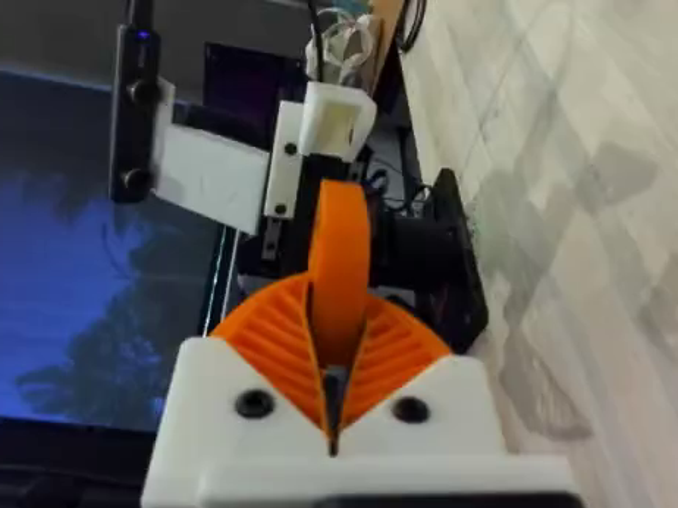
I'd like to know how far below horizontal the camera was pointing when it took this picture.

10 degrees

